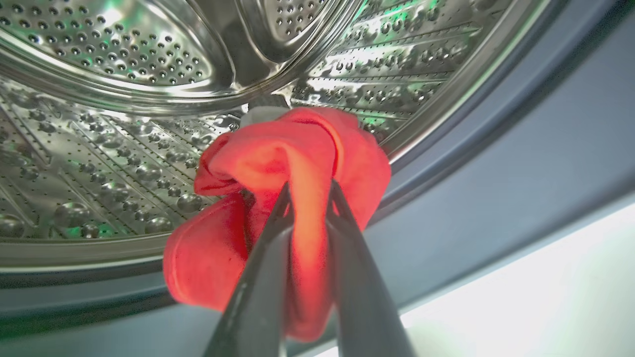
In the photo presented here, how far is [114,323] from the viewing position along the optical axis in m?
0.128

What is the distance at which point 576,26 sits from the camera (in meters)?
0.112

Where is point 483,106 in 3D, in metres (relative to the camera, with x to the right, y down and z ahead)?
(0.108, -0.042, 0.156)

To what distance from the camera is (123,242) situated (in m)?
0.166

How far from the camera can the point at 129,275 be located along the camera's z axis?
0.489ft

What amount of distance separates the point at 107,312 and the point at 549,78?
0.890 feet

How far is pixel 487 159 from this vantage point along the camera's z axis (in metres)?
0.152

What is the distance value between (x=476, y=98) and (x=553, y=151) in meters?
0.054

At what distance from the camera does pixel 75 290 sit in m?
0.127

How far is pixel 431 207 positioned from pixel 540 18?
0.124 metres

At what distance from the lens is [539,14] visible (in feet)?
0.411

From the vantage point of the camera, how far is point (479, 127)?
0.516 feet

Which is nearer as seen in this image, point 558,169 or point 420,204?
point 558,169

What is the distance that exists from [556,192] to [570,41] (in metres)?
0.077

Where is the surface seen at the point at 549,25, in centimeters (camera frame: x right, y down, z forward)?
(12.3, -7.7, 12.1)

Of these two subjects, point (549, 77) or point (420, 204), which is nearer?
point (549, 77)

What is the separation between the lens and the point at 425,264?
0.533 ft

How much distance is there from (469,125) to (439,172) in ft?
0.119

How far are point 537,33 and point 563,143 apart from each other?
0.062 m

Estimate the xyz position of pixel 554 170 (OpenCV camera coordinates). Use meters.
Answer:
(0.127, -0.001, 0.126)
